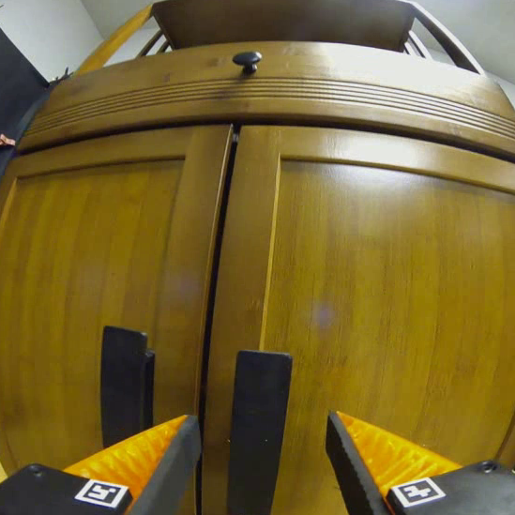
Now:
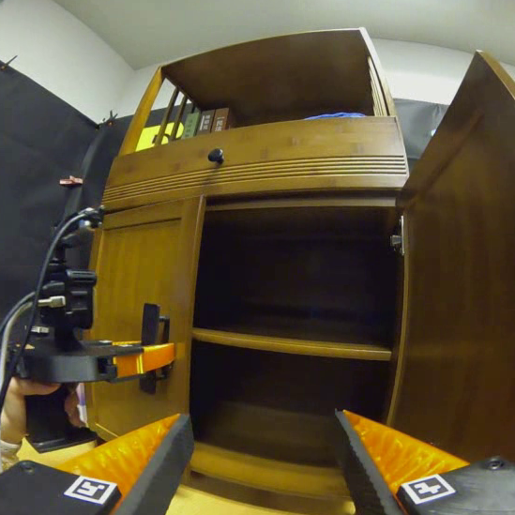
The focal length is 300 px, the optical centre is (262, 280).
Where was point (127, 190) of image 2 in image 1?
[71, 114]
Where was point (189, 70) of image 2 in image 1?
[185, 11]
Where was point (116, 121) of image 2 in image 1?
[70, 78]
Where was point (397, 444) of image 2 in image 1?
on the gripper
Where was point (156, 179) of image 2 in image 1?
[127, 94]
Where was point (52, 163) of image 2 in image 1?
out of view
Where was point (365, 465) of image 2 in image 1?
on the gripper
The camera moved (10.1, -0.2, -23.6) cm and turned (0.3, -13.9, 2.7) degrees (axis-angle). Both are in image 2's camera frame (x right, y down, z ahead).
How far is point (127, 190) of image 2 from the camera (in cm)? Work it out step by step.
In image 1: (71, 114)
Lens distortion: too large to triangulate
Depth ≈ 52.3 cm
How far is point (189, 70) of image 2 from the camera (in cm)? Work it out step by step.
In image 1: (185, 11)
Lens distortion: too large to triangulate
Depth ≈ 66.5 cm
